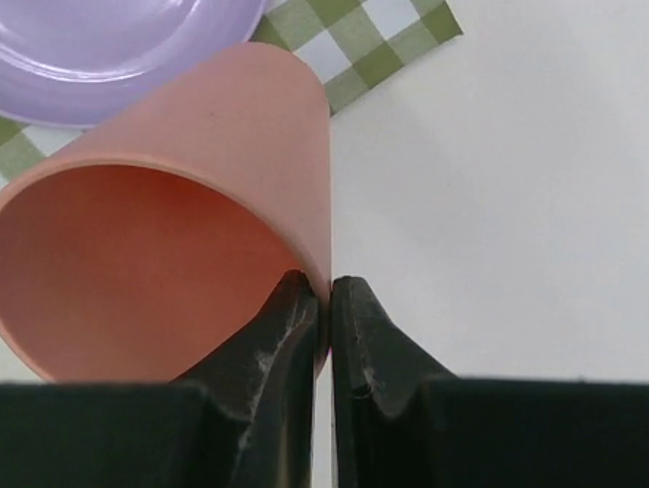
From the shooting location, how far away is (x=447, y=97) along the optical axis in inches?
14.03

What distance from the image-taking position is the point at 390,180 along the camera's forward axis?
36.7 centimetres

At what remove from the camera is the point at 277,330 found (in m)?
0.100

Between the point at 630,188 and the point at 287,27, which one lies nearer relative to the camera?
the point at 287,27

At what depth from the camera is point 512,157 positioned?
14.95 inches

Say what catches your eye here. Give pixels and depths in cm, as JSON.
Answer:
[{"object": "orange cup", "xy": [163, 245], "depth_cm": 19.4}]

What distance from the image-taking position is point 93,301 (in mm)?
168

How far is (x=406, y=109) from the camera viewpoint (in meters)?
0.353

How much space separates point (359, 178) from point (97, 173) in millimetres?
213

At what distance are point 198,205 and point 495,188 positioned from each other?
239 mm

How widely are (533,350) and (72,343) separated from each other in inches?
14.34

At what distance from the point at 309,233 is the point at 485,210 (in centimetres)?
28.2

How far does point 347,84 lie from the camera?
1.090 ft

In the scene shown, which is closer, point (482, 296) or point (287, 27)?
point (287, 27)

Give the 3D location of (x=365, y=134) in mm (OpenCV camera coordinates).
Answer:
(25, -68, 352)

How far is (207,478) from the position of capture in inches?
1.40

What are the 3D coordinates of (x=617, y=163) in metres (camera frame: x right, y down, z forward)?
(0.207, -0.057, 0.399)

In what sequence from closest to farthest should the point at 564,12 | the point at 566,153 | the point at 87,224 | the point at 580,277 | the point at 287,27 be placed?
the point at 87,224, the point at 287,27, the point at 564,12, the point at 566,153, the point at 580,277
